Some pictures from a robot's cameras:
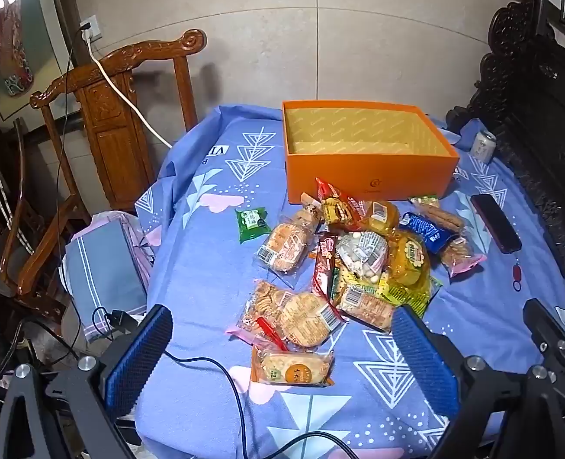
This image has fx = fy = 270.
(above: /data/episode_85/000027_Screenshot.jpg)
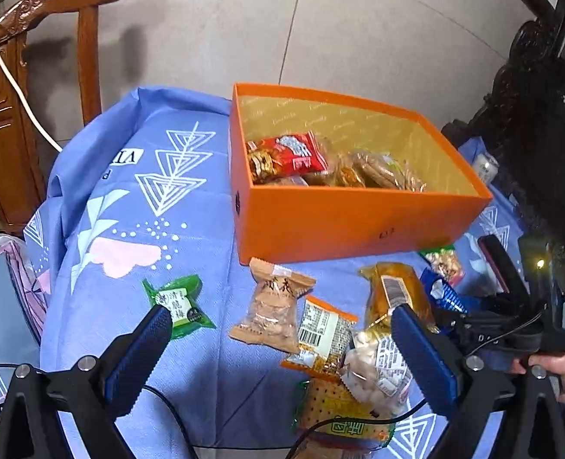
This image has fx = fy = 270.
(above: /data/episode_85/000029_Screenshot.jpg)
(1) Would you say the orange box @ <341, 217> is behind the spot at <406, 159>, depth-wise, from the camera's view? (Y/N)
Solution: N
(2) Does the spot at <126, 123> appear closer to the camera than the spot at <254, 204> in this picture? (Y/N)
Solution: N
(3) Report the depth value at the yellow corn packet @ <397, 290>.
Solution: 23.9 cm.
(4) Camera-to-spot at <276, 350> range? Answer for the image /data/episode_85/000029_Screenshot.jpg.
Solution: Somewhere near 23.5 cm.
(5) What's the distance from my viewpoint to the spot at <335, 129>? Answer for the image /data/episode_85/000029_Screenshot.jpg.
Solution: 41.4 cm from the camera.
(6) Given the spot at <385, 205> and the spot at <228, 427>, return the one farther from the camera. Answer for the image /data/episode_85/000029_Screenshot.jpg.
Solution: Probably the spot at <385, 205>.
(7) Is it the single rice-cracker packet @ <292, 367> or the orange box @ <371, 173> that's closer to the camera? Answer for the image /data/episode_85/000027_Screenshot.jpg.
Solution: Closer: the single rice-cracker packet
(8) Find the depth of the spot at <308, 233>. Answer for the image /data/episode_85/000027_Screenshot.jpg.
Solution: Around 41.6 cm.
